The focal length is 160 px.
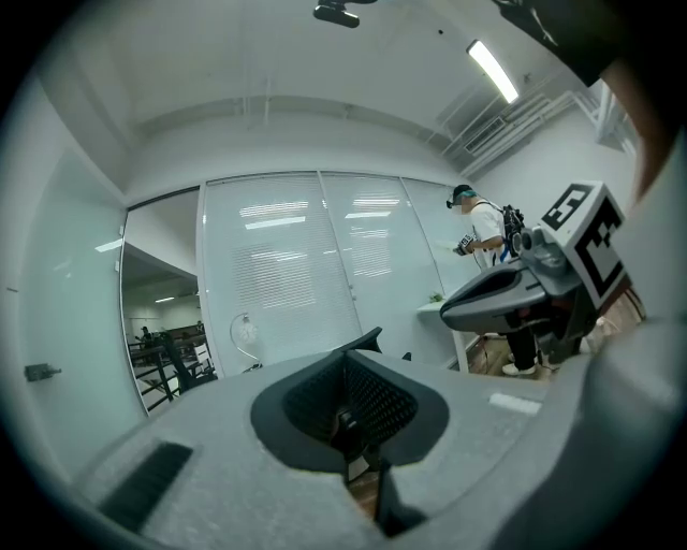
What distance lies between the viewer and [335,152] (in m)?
1.532

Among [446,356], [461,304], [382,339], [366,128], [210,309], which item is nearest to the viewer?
[461,304]

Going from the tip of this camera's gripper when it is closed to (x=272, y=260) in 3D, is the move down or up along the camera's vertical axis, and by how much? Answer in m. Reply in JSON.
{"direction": "up", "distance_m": 0.148}

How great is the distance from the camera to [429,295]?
1522mm

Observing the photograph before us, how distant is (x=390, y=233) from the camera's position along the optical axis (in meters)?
1.510

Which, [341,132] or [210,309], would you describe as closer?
[210,309]

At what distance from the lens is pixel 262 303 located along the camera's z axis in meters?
1.053

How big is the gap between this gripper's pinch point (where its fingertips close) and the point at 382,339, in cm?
130.3

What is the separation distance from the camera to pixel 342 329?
1190mm

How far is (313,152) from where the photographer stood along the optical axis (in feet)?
4.751

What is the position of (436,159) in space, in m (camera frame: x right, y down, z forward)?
(1.589, -1.962, 2.232)

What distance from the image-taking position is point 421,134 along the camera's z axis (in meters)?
2.122

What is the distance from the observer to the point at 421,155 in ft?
6.845

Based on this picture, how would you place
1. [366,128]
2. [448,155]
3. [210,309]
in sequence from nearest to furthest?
[210,309] < [366,128] < [448,155]

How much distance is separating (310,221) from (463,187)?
141.6cm

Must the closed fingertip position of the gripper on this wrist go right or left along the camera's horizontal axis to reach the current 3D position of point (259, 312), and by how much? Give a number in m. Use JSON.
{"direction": "left", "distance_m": 0.595}

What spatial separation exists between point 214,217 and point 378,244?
1.413 m

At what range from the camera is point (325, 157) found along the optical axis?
147.5 cm

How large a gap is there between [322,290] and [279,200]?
836 millimetres

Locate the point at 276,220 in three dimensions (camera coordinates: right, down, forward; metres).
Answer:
(-0.538, -0.419, 1.203)

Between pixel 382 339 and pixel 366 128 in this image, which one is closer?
pixel 382 339

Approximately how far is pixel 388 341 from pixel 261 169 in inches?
74.42

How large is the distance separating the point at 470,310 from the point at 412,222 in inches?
68.63

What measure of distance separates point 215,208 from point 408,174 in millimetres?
2163

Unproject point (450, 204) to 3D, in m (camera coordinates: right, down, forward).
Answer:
(1.095, -0.709, 1.425)

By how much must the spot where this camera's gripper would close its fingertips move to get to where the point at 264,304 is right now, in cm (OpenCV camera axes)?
(-56.2, 16.5, 94.6)
